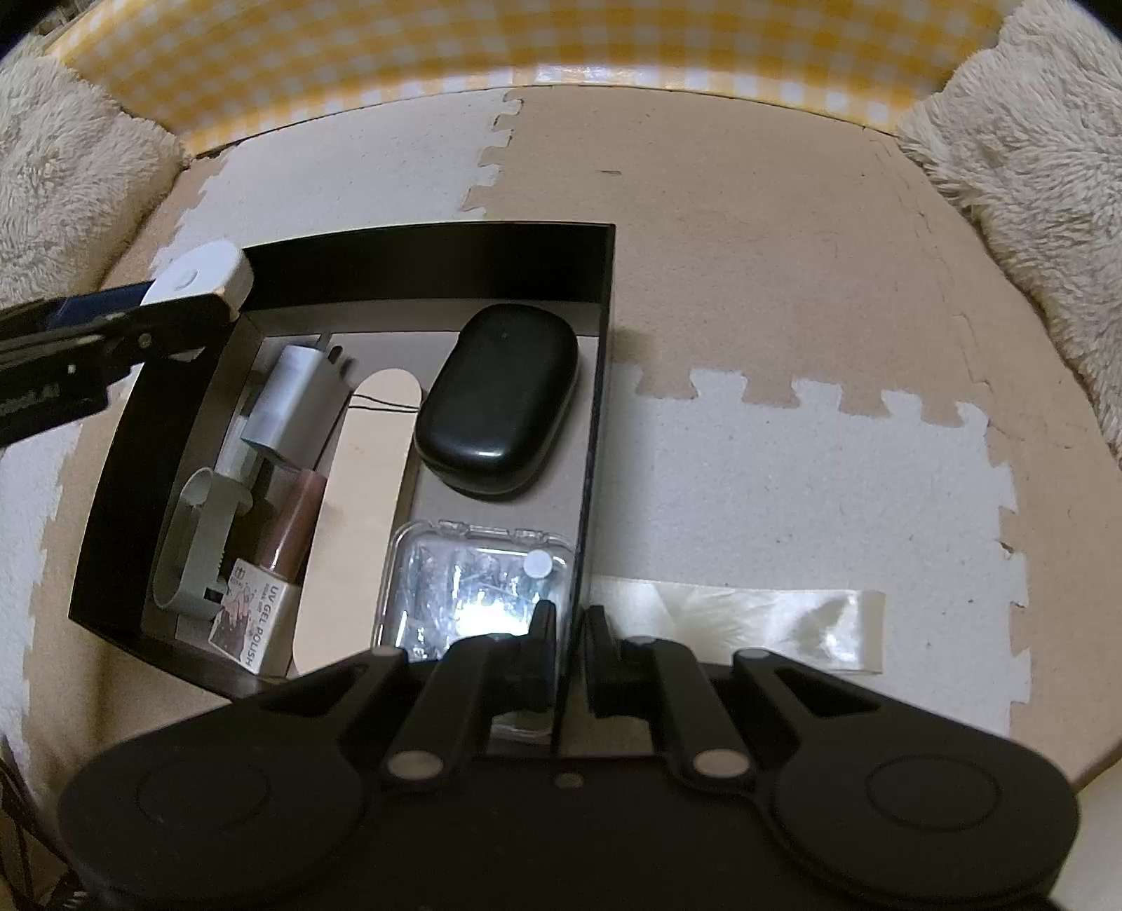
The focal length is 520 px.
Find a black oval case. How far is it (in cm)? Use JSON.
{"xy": [497, 400], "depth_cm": 18.7}
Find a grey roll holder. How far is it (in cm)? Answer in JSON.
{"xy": [195, 547], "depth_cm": 16.9}
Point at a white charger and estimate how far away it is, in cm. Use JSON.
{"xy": [290, 407], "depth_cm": 18.7}
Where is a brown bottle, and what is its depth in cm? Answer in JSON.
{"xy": [290, 519], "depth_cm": 18.9}
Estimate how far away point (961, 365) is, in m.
0.220
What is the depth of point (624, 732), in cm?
16.8
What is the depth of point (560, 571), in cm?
17.8
